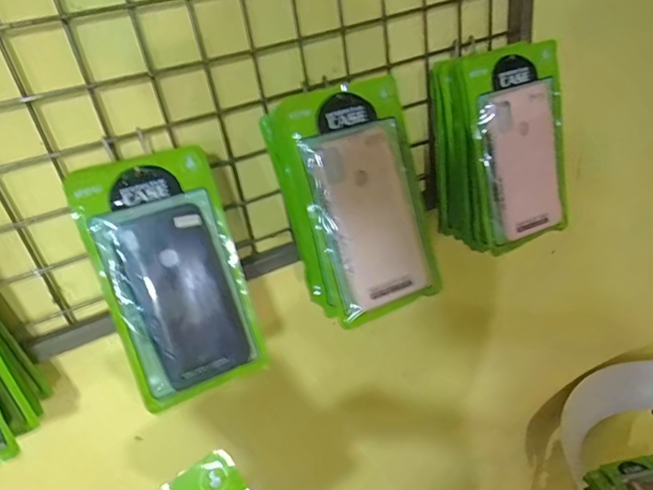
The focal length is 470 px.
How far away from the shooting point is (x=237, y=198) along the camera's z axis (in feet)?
1.67

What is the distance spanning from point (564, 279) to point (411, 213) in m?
0.98

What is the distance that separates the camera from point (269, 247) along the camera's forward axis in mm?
547

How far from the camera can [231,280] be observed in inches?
16.80

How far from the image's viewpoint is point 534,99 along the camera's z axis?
0.48 metres

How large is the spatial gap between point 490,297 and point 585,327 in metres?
0.75

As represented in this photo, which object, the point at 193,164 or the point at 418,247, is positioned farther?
the point at 418,247

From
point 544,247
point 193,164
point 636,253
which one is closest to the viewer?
point 193,164

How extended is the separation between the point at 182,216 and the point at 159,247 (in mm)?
33

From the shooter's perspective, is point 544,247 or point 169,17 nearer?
point 169,17

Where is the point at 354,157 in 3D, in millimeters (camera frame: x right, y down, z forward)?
(25, -78, 420)

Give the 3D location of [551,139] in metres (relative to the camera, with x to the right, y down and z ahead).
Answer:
(0.243, -0.114, 0.507)

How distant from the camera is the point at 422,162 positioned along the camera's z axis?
61.4 centimetres

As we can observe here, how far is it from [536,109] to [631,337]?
1155mm

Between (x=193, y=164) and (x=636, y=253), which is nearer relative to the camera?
(x=193, y=164)

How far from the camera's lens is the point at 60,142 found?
0.42 m

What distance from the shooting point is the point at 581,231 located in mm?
1056

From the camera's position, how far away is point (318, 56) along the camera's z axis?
0.49 m

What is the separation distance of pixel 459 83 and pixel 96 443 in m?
0.58

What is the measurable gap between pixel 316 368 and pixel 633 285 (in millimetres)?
927

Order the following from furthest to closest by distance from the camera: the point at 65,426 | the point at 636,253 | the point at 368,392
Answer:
1. the point at 636,253
2. the point at 368,392
3. the point at 65,426

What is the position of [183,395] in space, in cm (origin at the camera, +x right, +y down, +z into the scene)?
(-12.7, 13.4, 41.9)

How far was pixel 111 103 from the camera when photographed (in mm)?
429
